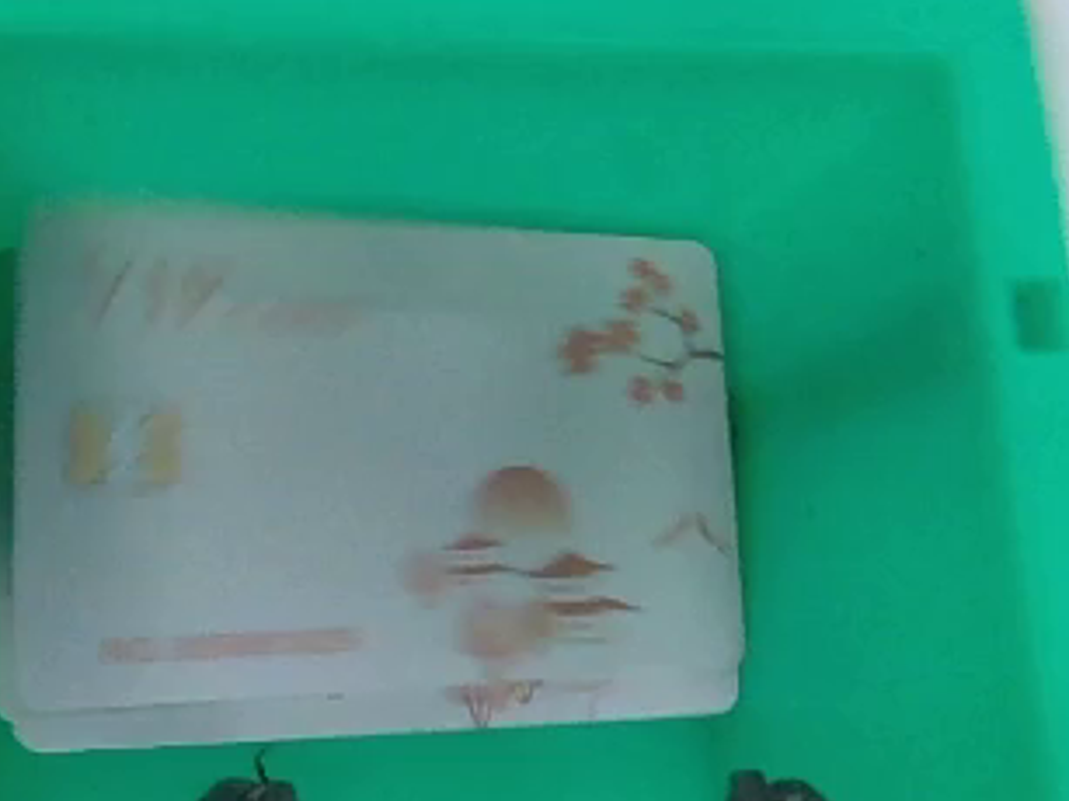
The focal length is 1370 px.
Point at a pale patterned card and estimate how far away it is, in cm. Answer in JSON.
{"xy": [356, 475], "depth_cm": 16.4}
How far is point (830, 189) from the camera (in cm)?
15.0
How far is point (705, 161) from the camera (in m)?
0.150
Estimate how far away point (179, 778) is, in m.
0.170
